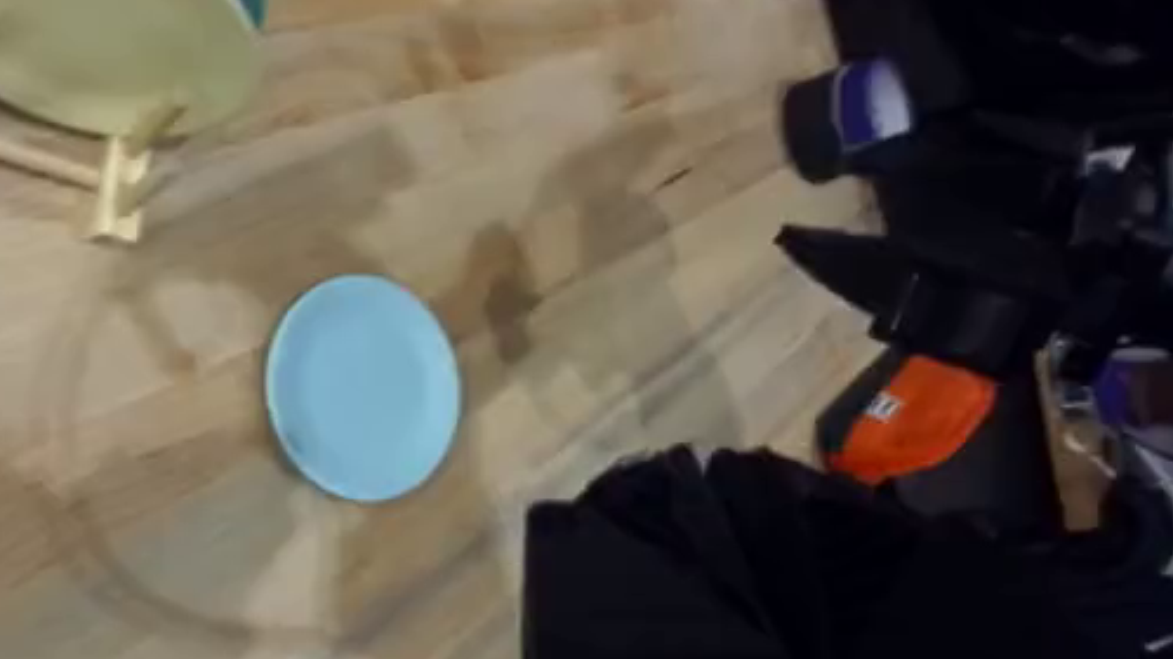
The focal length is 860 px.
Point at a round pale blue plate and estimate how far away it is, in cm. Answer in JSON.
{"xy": [363, 382], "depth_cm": 43.7}
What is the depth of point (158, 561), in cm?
36.3
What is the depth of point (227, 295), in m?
0.40
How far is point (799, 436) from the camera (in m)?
0.74
